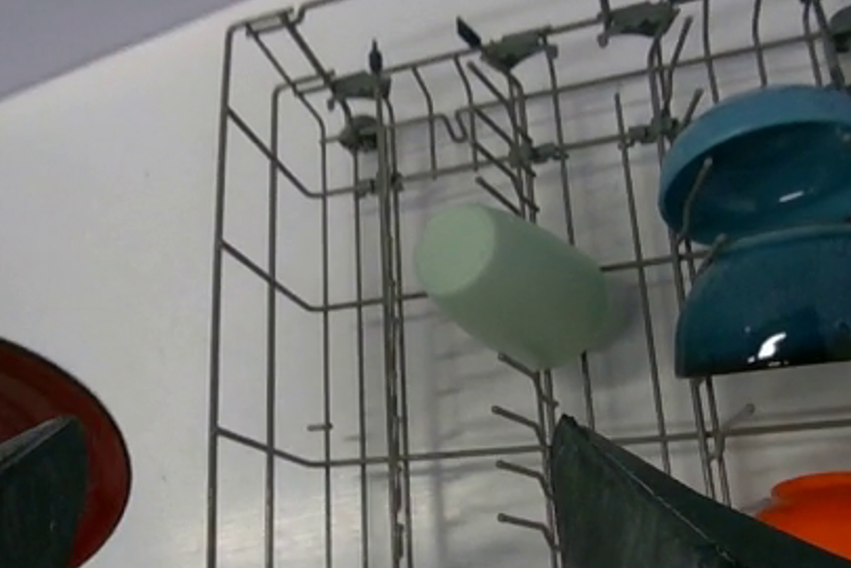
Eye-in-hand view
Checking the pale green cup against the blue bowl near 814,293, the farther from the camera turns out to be the pale green cup.
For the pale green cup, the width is 6.8cm.
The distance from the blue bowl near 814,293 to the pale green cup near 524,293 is 13.4cm.
